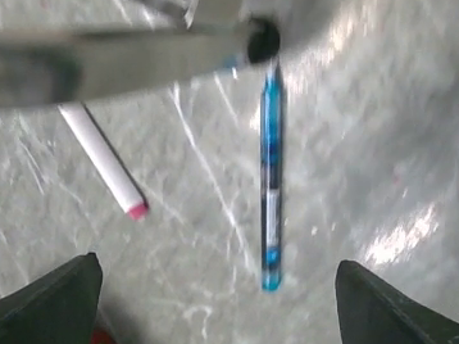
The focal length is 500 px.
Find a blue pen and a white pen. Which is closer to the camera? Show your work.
Blue pen: at (272, 98), depth ~ 24.3 cm
White pen: at (78, 117), depth ~ 30.3 cm
Compare the depths: 24.3 < 30.3
Closer to the camera: blue pen
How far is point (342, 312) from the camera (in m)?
0.142
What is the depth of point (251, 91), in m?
0.252
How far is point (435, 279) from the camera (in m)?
0.244
